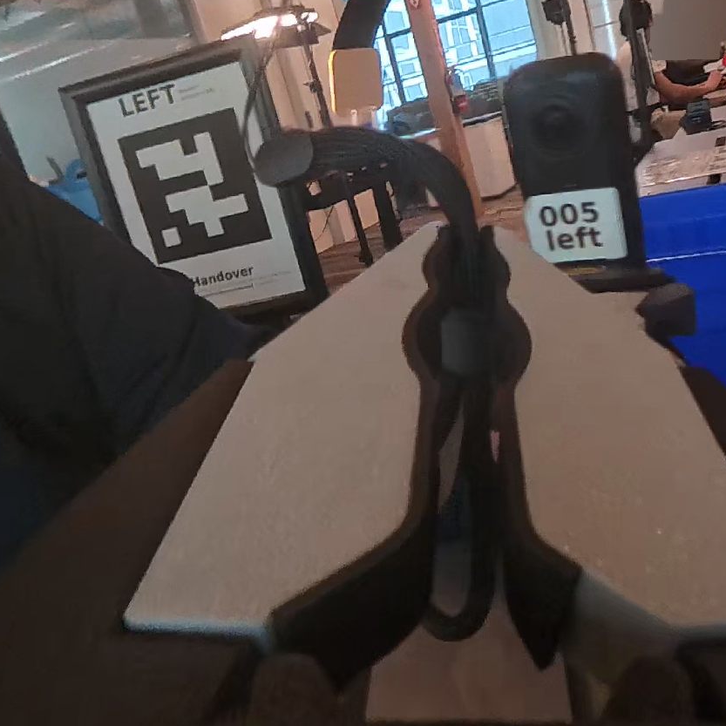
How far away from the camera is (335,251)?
4.489 metres

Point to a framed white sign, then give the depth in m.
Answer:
(190,176), 0.826 m

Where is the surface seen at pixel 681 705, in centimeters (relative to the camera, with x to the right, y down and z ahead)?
(2.7, 2.8, 5.7)

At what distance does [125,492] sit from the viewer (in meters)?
0.083

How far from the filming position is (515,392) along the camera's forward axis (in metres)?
0.089

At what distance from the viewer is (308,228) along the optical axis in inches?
31.72

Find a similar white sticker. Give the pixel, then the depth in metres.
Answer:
(572, 226), 0.268 metres

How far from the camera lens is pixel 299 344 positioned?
10.1 centimetres

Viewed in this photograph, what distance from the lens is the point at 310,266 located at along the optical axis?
81.7 centimetres

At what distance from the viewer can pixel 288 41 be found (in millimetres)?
2172

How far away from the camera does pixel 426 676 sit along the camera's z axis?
0.306 metres
